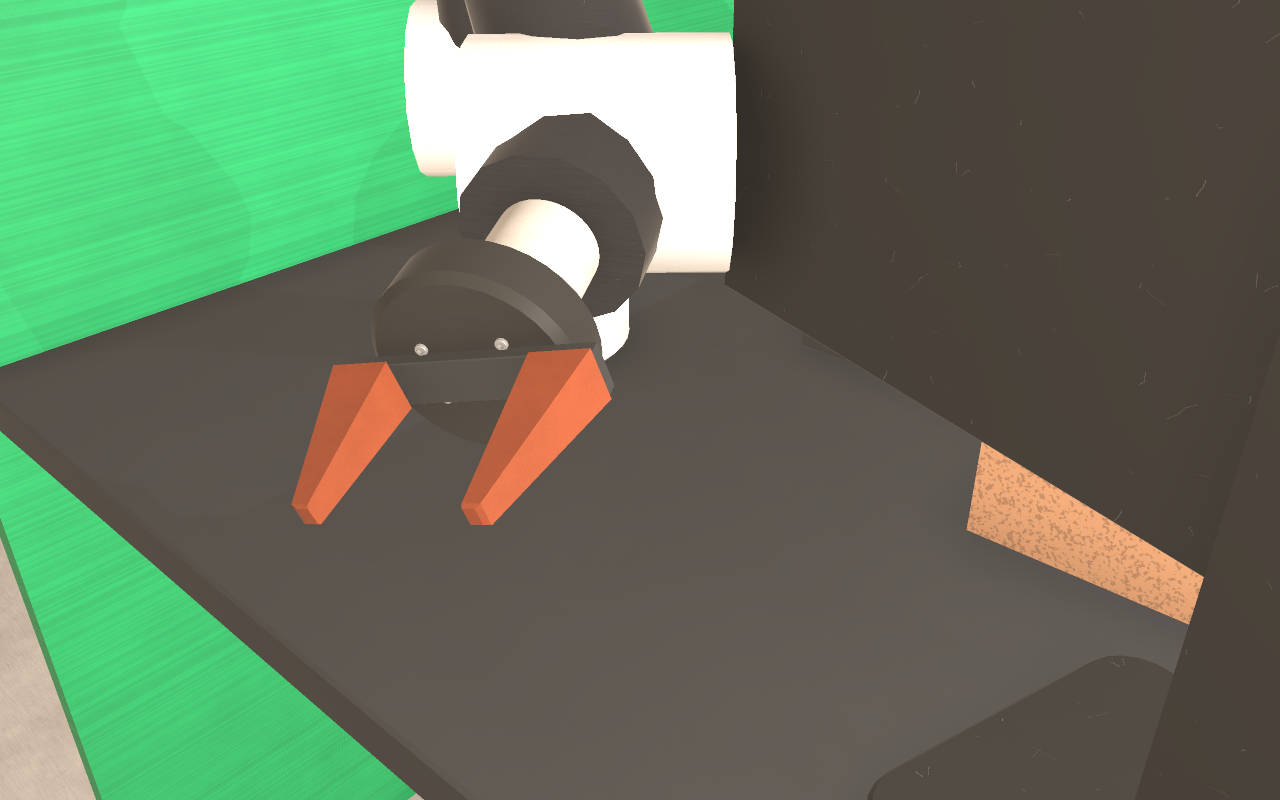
- range the spot at pixel (685, 709) to the spot at pixel (293, 294) (centimetres): 52
- the spot at pixel (293, 294) distance to camera (centimetres): 87
- the spot at pixel (443, 171) depth value (centimetres): 71
- the spot at pixel (117, 507) depth value (centimetres): 63
- the spot at pixel (1039, 703) depth value (centimetres): 48
- the spot at pixel (943, 668) range from camera (centimetres): 51
- Euclidean distance the spot at pixel (943, 668) to the spot at pixel (1039, 703) (centimetres): 5
